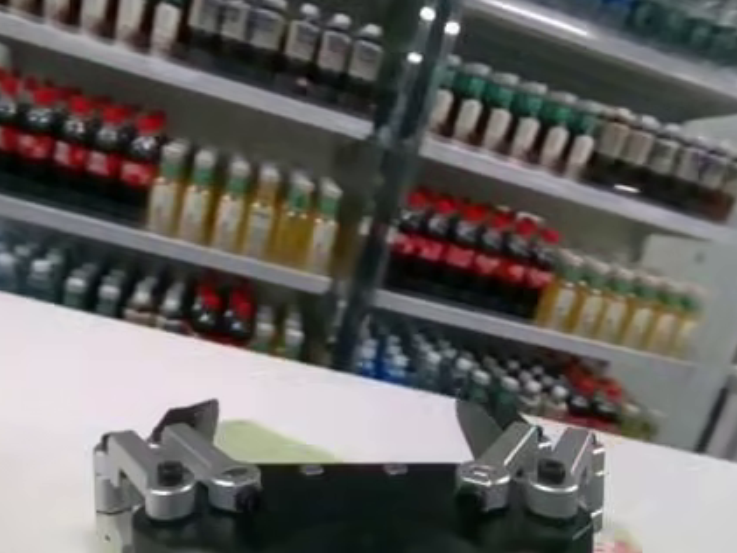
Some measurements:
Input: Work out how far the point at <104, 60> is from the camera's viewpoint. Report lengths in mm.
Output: 1121
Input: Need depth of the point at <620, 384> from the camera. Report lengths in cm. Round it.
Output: 174
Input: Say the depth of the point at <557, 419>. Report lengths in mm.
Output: 1509
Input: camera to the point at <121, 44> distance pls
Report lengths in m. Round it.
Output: 1.15
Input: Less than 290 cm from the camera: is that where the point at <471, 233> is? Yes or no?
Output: Yes.
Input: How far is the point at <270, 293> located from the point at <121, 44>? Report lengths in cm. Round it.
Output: 68
